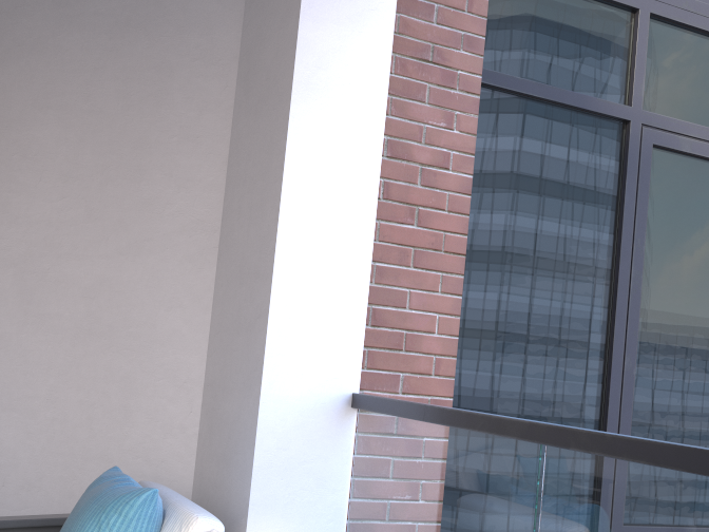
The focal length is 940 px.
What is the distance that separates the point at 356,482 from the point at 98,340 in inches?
49.2

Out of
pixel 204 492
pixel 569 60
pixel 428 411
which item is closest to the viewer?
pixel 428 411

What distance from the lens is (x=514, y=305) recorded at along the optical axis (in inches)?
149

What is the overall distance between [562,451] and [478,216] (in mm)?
1682

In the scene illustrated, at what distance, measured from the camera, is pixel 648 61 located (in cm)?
417

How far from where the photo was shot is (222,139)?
11.8ft

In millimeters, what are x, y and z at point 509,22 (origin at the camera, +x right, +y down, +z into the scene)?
(623, -982, 3844)

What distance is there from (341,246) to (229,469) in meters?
0.84

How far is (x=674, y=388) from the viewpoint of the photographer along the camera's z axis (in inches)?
164

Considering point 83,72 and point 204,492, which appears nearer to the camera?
point 204,492

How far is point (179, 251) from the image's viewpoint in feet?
11.7

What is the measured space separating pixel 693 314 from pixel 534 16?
149cm

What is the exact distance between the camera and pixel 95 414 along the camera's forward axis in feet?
11.8

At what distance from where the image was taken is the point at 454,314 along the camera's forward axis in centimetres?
330

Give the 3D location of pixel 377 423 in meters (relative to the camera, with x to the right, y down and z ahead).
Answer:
(0.07, 0.50, 2.97)

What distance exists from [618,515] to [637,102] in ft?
8.31

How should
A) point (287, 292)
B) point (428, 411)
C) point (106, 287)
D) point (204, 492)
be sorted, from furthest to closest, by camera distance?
point (106, 287) → point (204, 492) → point (287, 292) → point (428, 411)

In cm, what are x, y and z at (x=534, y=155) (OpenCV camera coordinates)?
(73, -45, 387)

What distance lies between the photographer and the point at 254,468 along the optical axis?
2931mm

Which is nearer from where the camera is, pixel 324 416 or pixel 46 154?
pixel 324 416

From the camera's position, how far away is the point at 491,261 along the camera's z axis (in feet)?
12.3

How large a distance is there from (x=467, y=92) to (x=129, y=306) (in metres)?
1.52

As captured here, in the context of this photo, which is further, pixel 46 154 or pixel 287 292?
pixel 46 154
